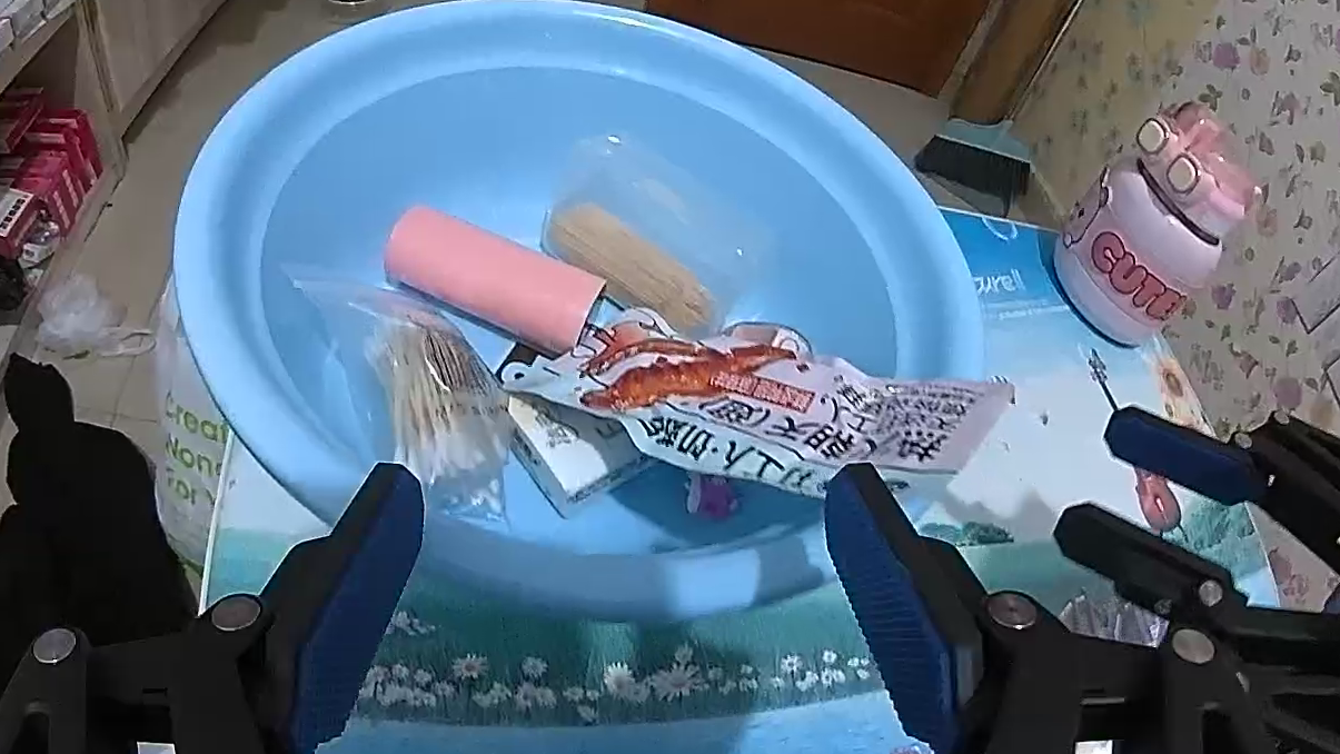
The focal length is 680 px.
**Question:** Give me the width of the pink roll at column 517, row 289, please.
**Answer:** approx. 32mm

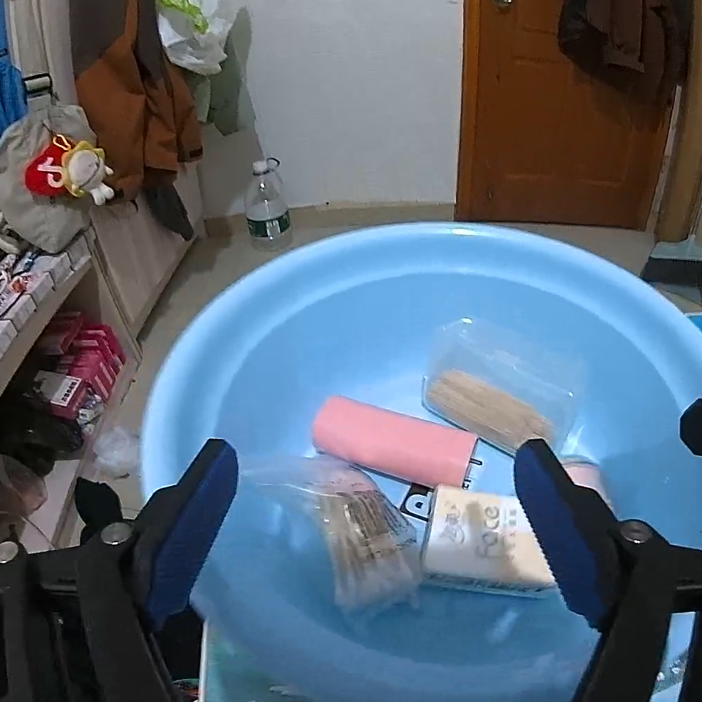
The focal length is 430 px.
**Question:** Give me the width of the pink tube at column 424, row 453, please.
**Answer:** approx. 32mm

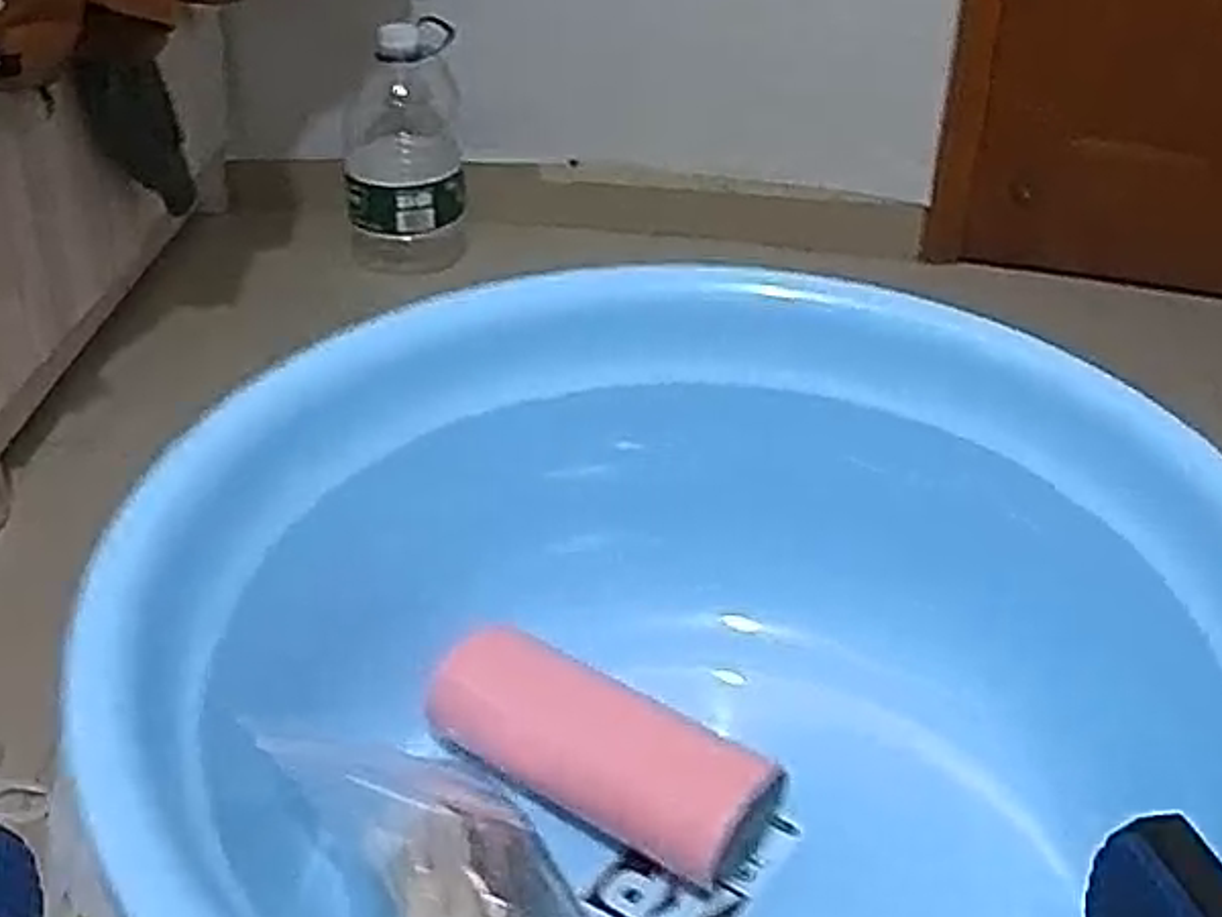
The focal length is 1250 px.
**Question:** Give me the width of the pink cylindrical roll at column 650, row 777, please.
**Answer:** approx. 32mm

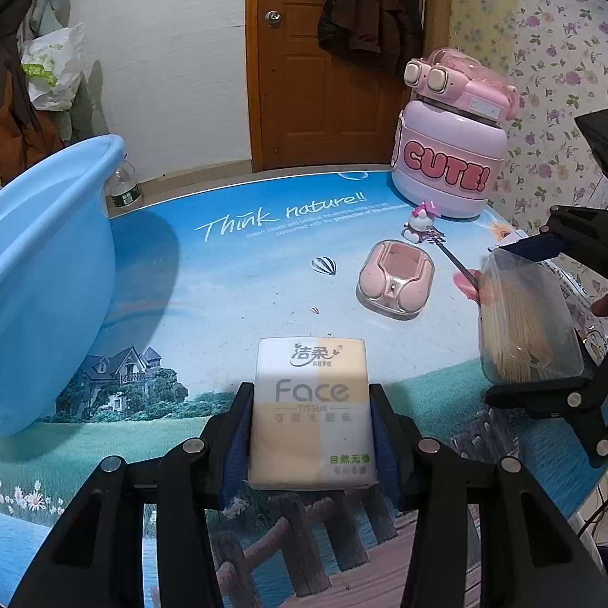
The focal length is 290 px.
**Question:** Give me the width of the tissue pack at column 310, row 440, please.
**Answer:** approx. 44mm

